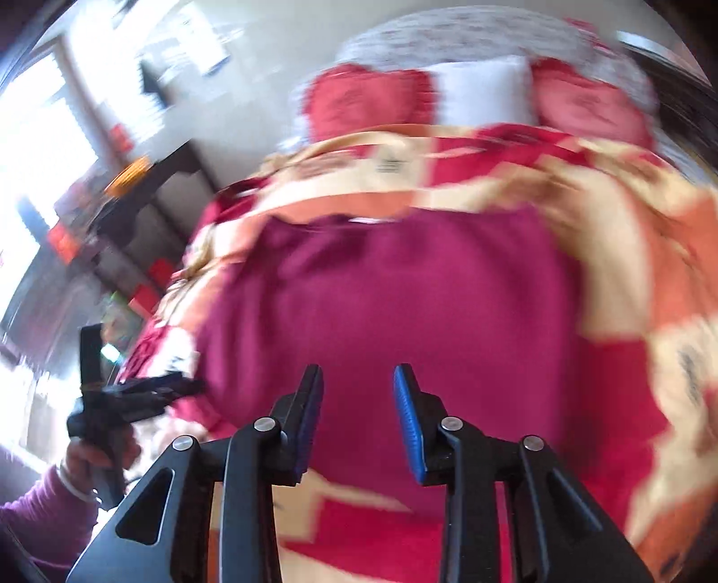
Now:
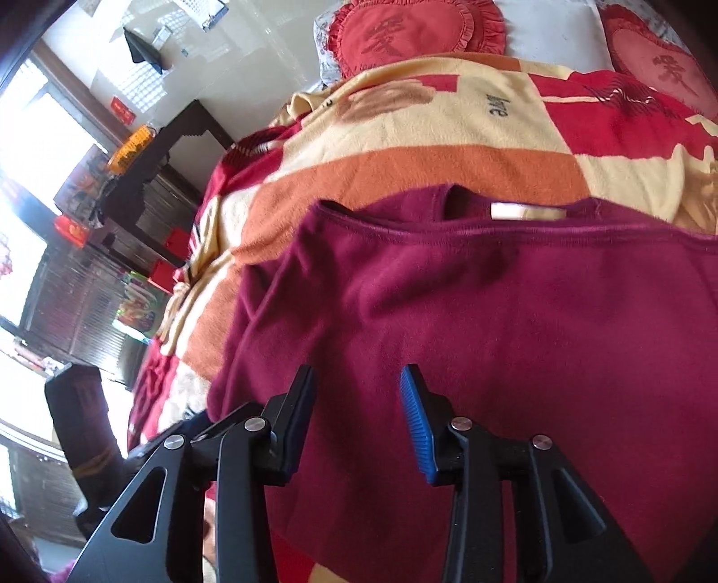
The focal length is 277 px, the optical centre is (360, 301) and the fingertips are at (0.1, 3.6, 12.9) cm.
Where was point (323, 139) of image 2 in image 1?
[283, 190]
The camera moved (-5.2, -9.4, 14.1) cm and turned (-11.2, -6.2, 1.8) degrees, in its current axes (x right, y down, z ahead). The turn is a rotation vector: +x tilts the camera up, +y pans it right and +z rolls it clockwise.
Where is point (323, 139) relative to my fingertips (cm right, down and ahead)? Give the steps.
Match in image 1: (283, 190)
Lens distortion: too large to triangulate
Depth ≈ 27.4 cm
Right of the camera ≈ -4.1 cm
Down from the camera ≈ -18.5 cm
From the fingertips = (right, down, depth) - fingertips = (-4.1, -18.5, 27.4) - (0.1, 3.6, 12.9) = (-4.2, -22.1, 14.5) cm
Between the fingers? no
